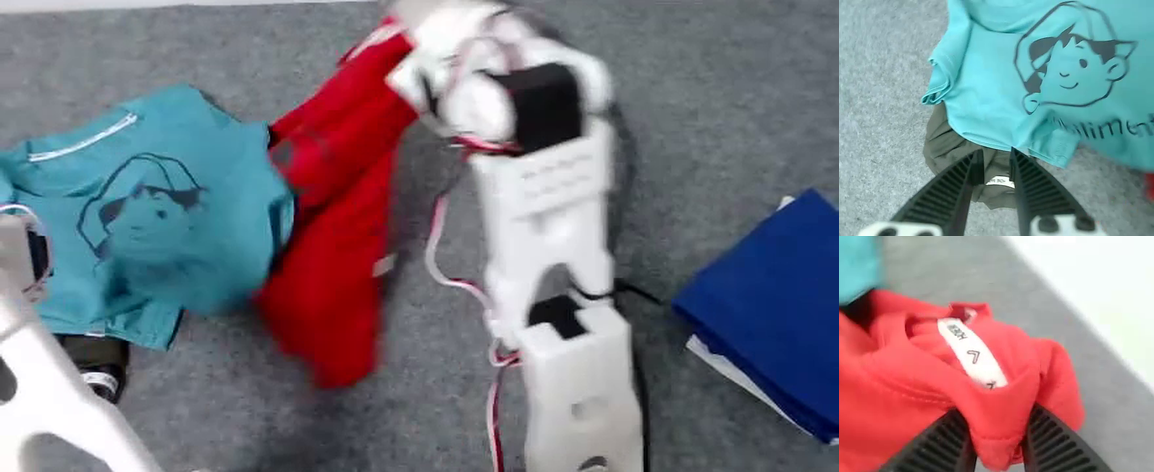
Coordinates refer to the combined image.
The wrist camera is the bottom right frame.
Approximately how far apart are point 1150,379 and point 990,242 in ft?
0.854

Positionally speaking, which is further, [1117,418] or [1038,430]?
[1117,418]

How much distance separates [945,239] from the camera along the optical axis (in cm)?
36.1

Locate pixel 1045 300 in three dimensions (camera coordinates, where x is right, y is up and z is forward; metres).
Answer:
(0.058, 0.064, 0.380)

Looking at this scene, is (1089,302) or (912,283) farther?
(1089,302)

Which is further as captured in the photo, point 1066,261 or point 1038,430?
point 1066,261

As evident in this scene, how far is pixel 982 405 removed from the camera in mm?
114

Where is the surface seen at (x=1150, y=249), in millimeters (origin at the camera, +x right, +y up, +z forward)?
(153, 104, 314)

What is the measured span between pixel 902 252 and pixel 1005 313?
12.2 centimetres

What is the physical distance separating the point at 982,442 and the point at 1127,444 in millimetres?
306

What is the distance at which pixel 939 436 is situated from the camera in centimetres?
10.2

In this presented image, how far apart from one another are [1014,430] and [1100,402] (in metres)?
0.279

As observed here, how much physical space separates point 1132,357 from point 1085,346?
0.224 feet

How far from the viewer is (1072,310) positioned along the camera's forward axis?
0.387m

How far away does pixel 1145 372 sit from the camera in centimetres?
40.1

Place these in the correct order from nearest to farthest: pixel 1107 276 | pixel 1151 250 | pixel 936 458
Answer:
pixel 936 458
pixel 1151 250
pixel 1107 276

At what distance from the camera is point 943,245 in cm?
35.8

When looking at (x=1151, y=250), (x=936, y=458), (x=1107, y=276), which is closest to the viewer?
(x=936, y=458)

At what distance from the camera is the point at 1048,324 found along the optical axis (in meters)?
0.373

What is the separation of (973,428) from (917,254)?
0.278 meters

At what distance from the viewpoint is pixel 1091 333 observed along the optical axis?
1.274 ft

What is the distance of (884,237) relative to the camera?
341mm

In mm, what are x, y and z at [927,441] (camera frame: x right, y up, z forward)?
(-20, -26, 99)
